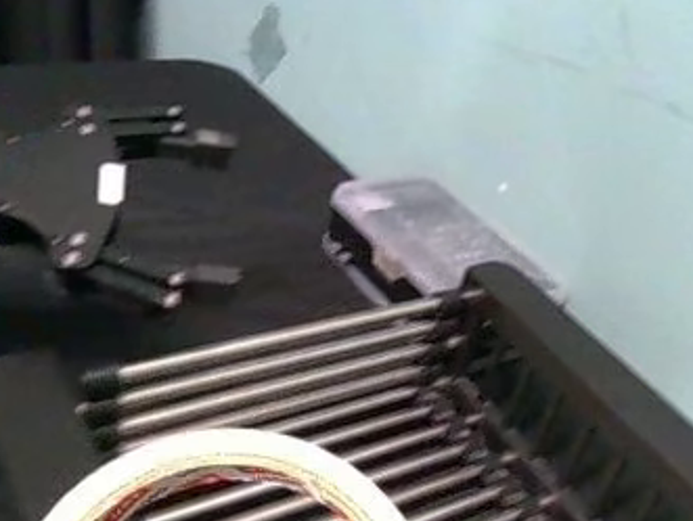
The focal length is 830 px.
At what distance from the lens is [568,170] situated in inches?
20.55

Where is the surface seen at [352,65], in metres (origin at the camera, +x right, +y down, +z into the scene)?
(0.006, -0.165, 0.726)

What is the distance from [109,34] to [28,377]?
33.04 inches

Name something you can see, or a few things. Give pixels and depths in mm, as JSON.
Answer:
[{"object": "white tape", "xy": [212, 452], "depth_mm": 188}, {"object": "crate", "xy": [639, 440], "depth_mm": 356}]

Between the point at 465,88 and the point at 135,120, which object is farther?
the point at 465,88

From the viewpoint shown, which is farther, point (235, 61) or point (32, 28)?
point (32, 28)

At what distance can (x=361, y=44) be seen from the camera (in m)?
0.707

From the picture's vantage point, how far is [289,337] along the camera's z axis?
0.396 metres

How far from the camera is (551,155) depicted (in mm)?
533

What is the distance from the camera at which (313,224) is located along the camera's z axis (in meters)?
0.644

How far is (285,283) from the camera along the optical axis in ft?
1.874

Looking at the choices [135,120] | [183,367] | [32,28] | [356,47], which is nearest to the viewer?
[183,367]

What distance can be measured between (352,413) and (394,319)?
0.203 feet

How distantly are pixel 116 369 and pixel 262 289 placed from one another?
0.699 ft

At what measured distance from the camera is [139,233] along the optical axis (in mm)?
596

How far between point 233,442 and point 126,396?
0.189 m

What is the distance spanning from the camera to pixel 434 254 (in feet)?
1.759

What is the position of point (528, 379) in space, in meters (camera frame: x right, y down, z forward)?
(0.095, 0.062, 0.422)
